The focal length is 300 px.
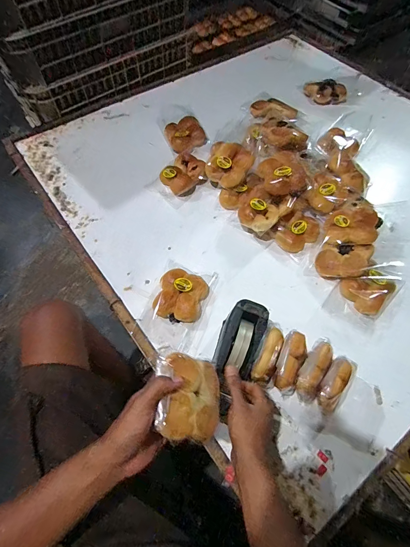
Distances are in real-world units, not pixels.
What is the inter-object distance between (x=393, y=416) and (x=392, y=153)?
74.7cm

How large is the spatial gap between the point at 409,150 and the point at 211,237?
686mm

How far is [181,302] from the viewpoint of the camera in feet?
2.154

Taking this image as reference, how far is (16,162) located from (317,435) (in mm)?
1018

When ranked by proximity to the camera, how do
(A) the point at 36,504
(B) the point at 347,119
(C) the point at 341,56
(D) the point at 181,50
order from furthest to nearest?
(C) the point at 341,56 > (D) the point at 181,50 > (B) the point at 347,119 > (A) the point at 36,504

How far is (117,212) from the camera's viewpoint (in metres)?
0.805

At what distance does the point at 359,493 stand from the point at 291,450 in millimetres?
126

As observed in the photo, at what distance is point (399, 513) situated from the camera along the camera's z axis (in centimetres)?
72.7

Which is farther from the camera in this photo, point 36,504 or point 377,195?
point 377,195

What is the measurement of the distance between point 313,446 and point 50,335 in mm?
511

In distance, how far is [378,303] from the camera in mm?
654

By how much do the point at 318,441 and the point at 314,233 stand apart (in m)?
0.454

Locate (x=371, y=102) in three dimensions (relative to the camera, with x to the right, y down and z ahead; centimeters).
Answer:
(55.1, -56.4, 99.9)

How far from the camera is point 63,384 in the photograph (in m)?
0.446

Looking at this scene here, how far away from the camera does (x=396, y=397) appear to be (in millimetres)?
596

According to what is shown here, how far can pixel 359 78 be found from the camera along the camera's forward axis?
3.578 ft

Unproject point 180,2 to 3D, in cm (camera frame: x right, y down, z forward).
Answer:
(-7.6, -83.8, 93.6)

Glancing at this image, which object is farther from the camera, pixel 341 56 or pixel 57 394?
pixel 341 56

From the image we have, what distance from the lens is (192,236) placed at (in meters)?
0.766

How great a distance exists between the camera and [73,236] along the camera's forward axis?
0.739 meters

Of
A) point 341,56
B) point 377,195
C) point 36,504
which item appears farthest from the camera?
point 341,56

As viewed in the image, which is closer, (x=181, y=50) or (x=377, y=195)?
(x=377, y=195)

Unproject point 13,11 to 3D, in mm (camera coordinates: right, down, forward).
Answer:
(-454, -621, 718)
